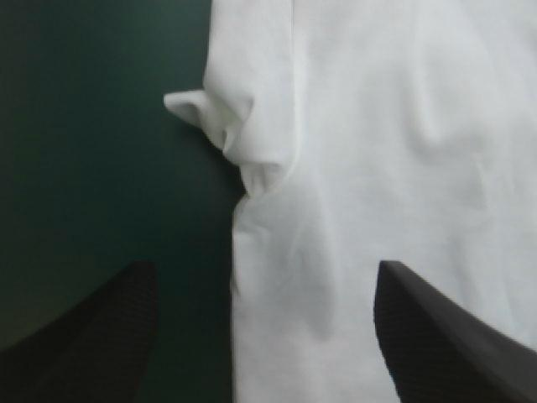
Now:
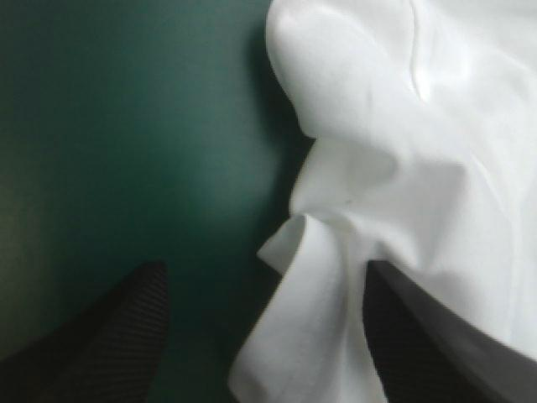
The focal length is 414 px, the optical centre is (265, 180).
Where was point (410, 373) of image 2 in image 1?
on the gripper
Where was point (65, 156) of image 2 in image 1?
out of view
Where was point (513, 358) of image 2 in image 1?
on the gripper
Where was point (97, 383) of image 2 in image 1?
on the gripper
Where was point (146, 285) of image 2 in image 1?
on the gripper
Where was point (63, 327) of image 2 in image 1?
on the gripper
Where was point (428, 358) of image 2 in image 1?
on the gripper
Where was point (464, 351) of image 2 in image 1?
on the gripper
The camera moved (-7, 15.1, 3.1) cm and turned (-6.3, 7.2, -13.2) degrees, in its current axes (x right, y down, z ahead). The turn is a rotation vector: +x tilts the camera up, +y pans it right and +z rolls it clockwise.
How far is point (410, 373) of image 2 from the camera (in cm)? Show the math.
Same point in image 1: it moves with the camera, so can't triangulate
Depth ≈ 8.8 cm
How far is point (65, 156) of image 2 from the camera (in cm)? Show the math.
Same point in image 1: out of view, so can't triangulate
Depth ≈ 13.2 cm
